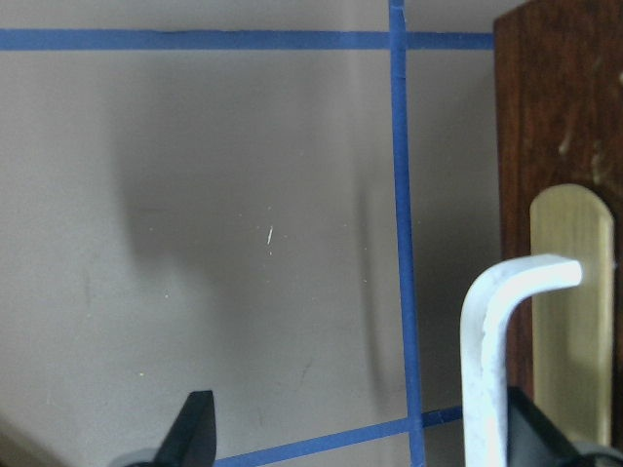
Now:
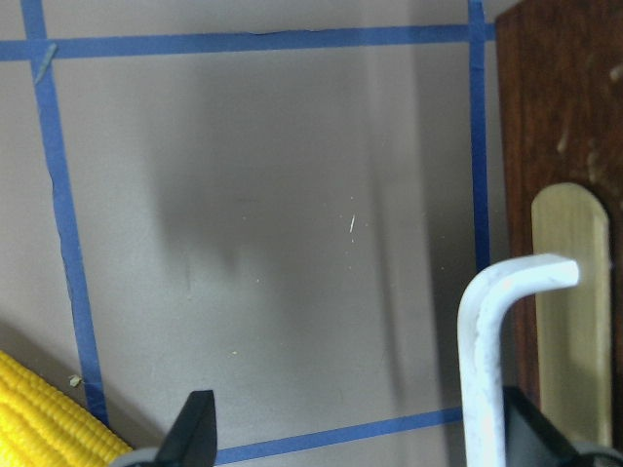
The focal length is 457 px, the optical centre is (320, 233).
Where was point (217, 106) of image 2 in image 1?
[120, 109]
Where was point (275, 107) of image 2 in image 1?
[184, 111]
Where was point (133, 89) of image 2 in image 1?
[21, 87]
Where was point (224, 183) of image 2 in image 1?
[128, 192]
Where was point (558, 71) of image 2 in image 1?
moved
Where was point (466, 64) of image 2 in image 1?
[387, 74]
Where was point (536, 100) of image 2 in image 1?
moved
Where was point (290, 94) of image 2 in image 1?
[200, 98]
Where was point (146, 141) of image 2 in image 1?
[38, 145]
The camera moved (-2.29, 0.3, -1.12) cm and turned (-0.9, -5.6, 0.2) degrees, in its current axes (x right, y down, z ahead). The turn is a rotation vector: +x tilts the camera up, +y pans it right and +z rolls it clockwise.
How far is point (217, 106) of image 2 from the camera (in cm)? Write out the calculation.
Same point in image 1: (120, 109)
Lens distortion: small
With the camera's turn undone = (120, 109) rotated by (0.9, 5.6, -0.2) degrees = (170, 107)
Parallax in x = 170 − 217 = -47 px
Pixels from centre = 170 − 320 = -150 px
Depth = (focal length × move right − pixels from centre × move ahead) ÷ parallax = (457 × (-2.29) − (-150) × (-1.12)) ÷ (-47) = (-1046.53 − 168) ÷ (-47) = -1214.53 ÷ (-47) = 25.8 cm
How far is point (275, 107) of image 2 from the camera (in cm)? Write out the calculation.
Same point in image 1: (184, 111)
Lens distortion: small
With the camera's turn undone = (184, 111) rotated by (0.9, 5.6, -0.2) degrees = (231, 107)
Parallax in x = 231 − 275 = -44 px
Pixels from centre = 231 − 320 = -89 px
Depth = (focal length × move right − pixels from centre × move ahead) ÷ parallax = (457 × (-2.29) − (-89) × (-1.12)) ÷ (-44) = (-1046.53 − 99.68) ÷ (-44) = -1146.21 ÷ (-44) = 26.1 cm
